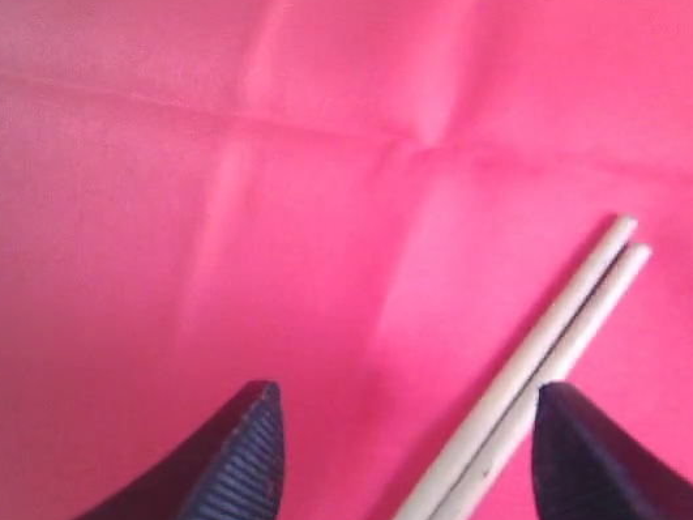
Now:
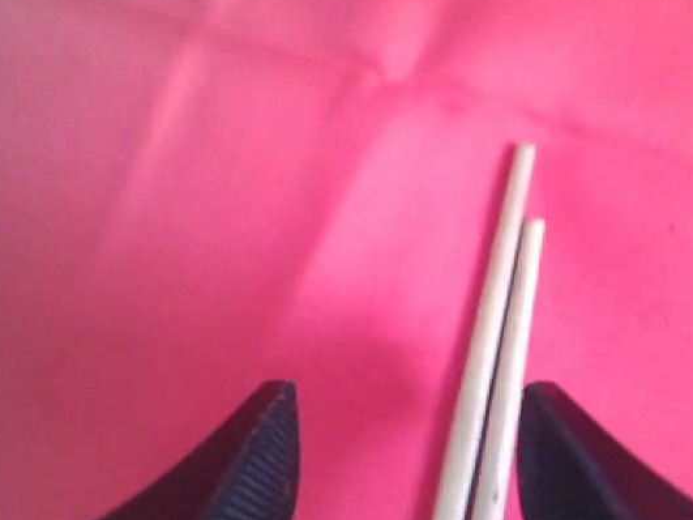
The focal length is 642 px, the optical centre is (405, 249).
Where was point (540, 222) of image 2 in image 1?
moved
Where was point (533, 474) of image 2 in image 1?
on the gripper
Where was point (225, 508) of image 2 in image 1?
on the gripper
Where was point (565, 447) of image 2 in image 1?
on the gripper
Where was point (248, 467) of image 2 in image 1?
on the gripper
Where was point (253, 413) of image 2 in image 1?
on the gripper
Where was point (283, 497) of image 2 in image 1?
on the gripper
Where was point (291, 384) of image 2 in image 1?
on the gripper
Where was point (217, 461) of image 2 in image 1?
on the gripper
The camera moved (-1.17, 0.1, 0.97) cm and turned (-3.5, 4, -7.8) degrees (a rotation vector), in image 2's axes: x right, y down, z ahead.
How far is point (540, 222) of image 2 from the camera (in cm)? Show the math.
Same point in image 1: it moved, so can't triangulate
Depth ≈ 15.5 cm
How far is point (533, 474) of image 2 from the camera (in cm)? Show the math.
Same point in image 1: it moves with the camera, so can't triangulate
Depth ≈ 10.8 cm
